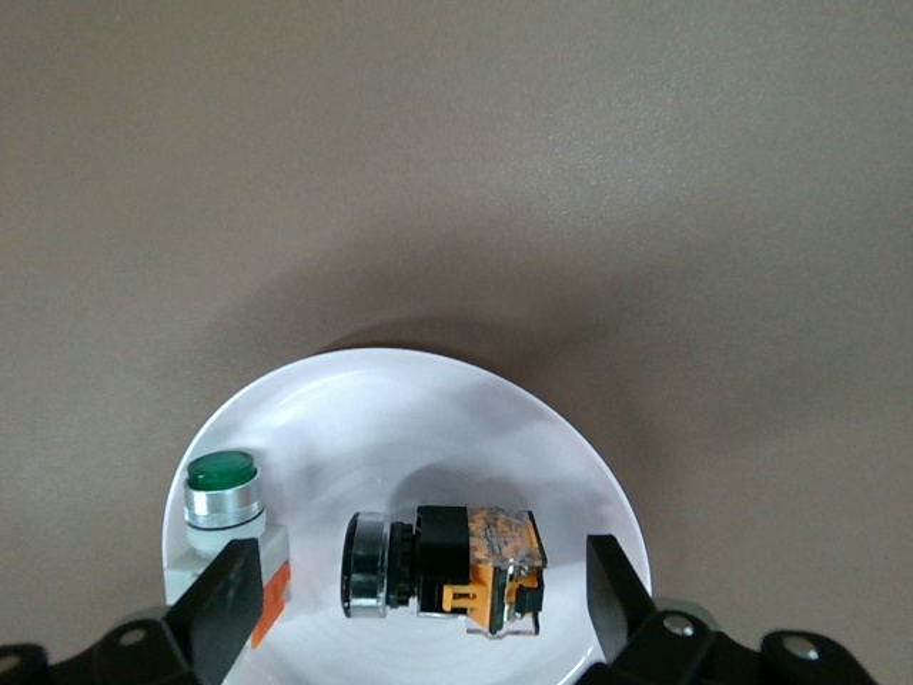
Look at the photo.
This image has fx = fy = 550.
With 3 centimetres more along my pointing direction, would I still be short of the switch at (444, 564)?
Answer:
No.
